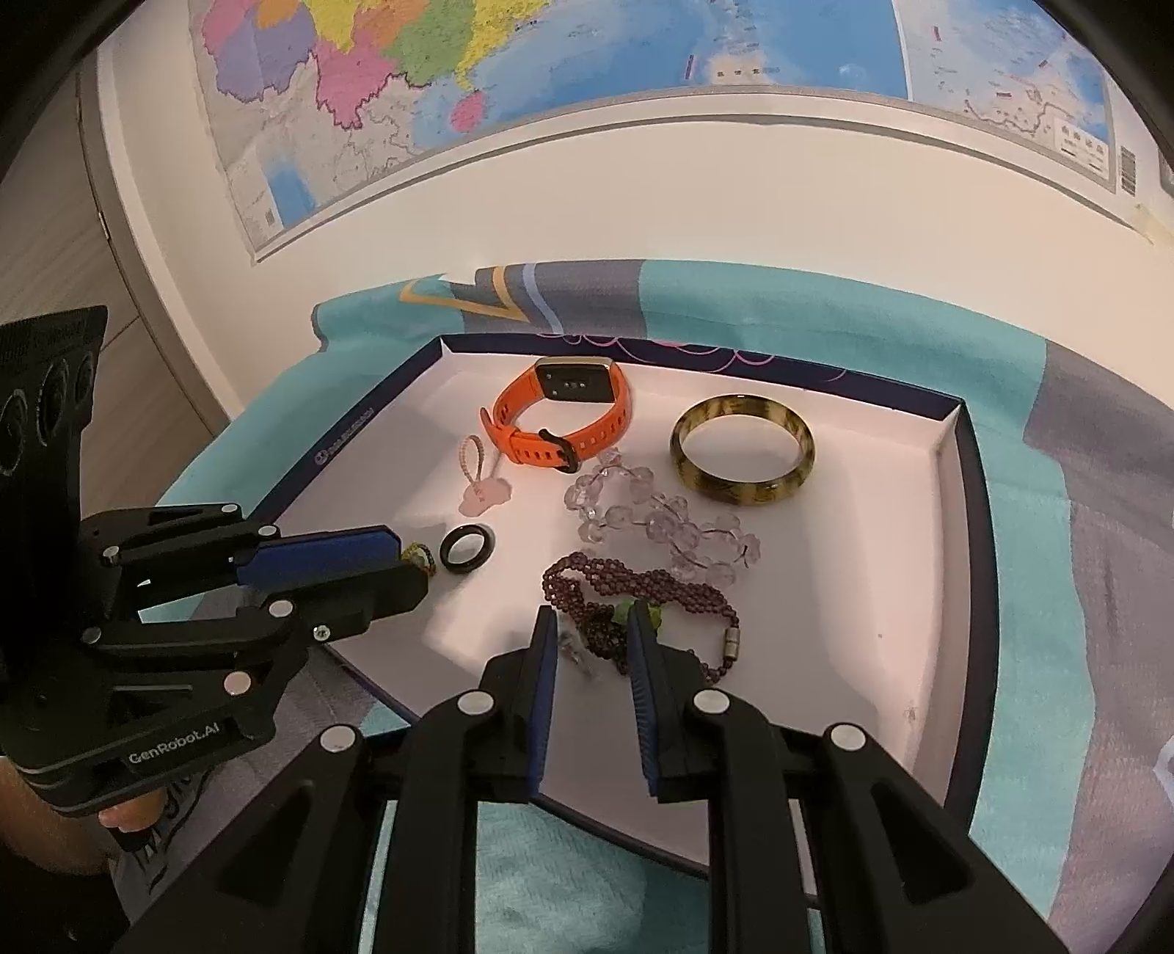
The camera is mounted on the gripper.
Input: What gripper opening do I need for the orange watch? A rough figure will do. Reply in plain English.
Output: The physical width of the orange watch comes out to 67 millimeters.
